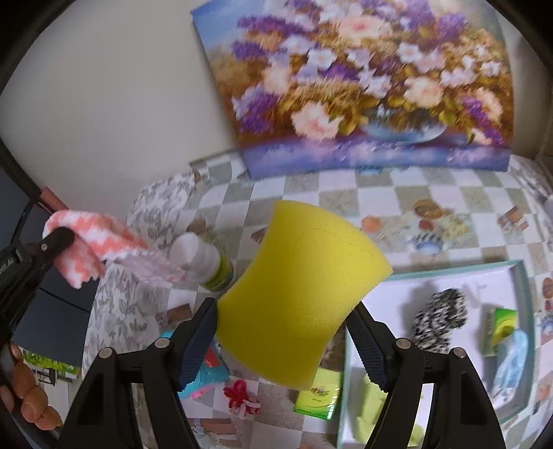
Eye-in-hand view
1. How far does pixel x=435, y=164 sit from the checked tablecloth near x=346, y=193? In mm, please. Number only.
202
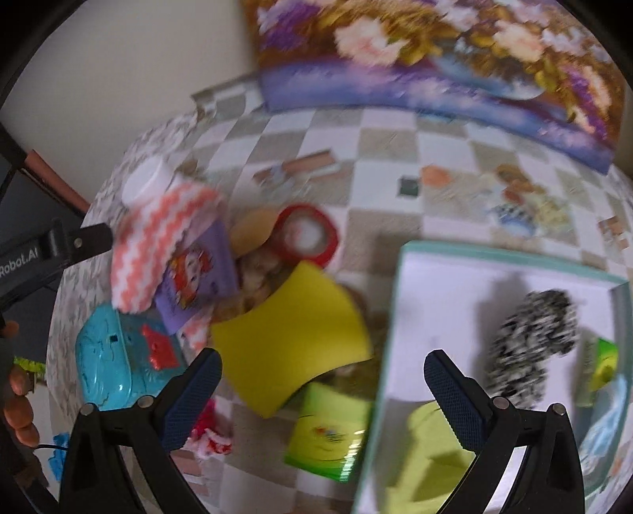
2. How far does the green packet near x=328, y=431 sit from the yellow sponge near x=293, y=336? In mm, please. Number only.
67
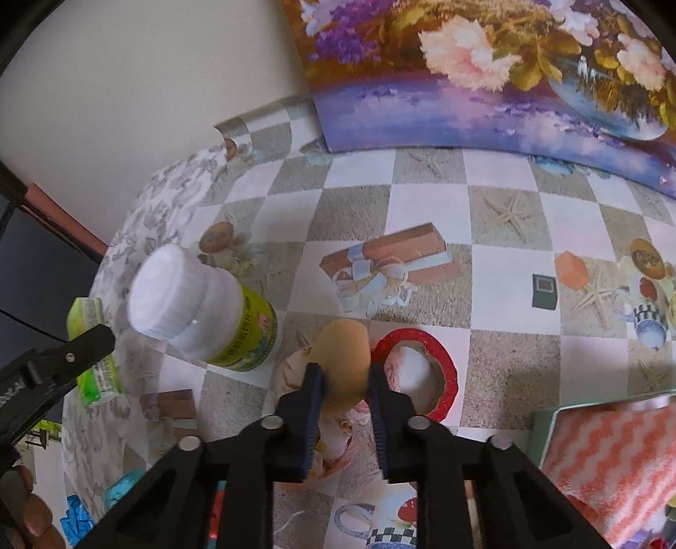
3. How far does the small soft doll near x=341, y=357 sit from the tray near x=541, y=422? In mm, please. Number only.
119
